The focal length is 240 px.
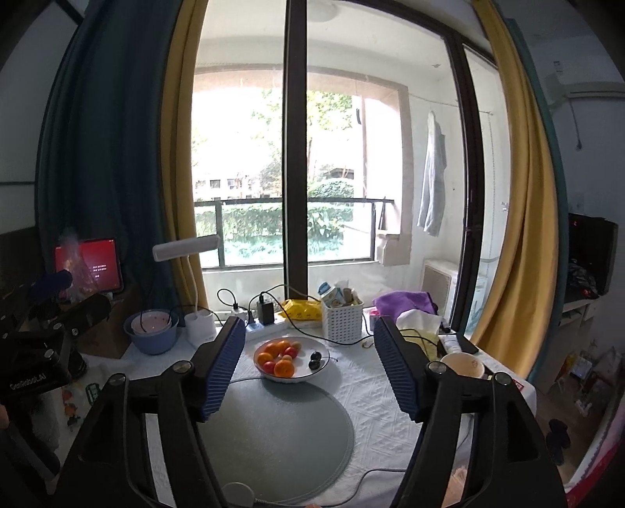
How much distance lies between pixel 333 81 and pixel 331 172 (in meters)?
0.353

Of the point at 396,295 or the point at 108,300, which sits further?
the point at 396,295

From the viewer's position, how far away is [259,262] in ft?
2.763

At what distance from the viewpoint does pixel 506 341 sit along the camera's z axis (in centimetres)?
77.6

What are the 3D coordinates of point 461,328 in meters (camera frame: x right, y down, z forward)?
(0.803, 0.385, 1.043)

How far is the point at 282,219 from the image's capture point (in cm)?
78.5

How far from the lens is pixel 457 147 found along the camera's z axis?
90.5cm

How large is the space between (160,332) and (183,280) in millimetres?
171

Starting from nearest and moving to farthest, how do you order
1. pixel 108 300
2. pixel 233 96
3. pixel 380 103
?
1. pixel 108 300
2. pixel 233 96
3. pixel 380 103

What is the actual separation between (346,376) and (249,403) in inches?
8.64

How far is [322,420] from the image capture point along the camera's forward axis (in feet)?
1.178

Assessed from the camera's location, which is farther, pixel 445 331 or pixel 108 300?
pixel 445 331

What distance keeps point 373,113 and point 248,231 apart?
2.132 ft

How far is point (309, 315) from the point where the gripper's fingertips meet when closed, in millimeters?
594

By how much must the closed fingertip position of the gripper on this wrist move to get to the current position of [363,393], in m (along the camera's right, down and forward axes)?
(0.109, 0.246, 0.296)

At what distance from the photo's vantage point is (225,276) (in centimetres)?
82.1

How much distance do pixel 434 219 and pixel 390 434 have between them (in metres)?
1.225

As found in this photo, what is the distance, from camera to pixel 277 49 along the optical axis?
0.637m

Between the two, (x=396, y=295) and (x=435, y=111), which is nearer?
(x=396, y=295)

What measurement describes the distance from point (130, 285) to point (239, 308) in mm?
373

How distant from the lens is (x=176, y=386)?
0.065 meters

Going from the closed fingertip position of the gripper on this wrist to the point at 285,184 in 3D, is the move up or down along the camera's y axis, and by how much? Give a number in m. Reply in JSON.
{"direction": "up", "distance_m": 0.253}

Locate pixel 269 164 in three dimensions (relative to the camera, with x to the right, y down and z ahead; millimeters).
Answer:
(-131, -304, 758)

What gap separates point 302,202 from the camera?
28.66 inches

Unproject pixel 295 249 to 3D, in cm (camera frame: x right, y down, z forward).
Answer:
(-4.3, -1.7, 75.5)

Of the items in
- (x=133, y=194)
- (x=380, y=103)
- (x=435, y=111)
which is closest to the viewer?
(x=133, y=194)

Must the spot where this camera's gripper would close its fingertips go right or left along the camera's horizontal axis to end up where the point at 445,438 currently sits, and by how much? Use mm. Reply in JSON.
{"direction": "right", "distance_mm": 37}
